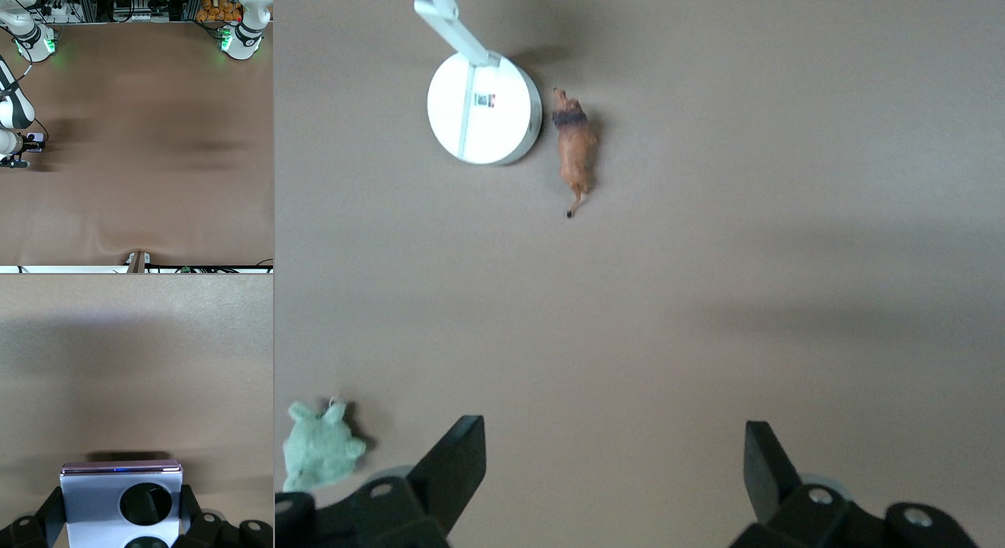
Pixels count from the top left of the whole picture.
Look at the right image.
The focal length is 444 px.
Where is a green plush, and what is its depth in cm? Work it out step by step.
Location: (319, 446)
Edges: (324, 406), (324, 486)
Size in the image = 486 − 406 = 80 px
True size ≈ 10.1 cm
Distance = focal length × true size / size in the image = 444 × 10.1 / 80 = 56.1 cm
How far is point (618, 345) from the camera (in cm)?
53.8
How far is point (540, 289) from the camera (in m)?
0.537
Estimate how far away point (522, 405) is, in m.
0.568
